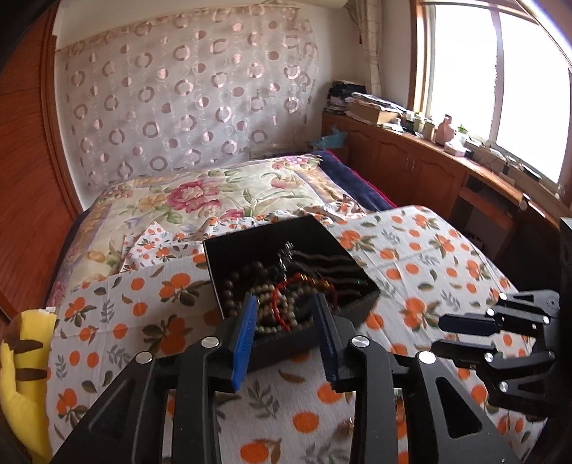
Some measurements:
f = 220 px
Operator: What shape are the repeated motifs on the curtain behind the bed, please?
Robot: Round rings
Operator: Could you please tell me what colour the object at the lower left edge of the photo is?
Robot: Mostly yellow
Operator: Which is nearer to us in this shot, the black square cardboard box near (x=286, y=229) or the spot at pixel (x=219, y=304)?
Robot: spot at pixel (x=219, y=304)
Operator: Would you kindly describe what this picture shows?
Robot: A robot gripper reaches towards an open container of beaded jewellery on a table with a patterned cloth, with a bed, a curtain and a wooden cabinet by a window in the background.
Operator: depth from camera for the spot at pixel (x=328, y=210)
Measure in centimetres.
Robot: 80.6
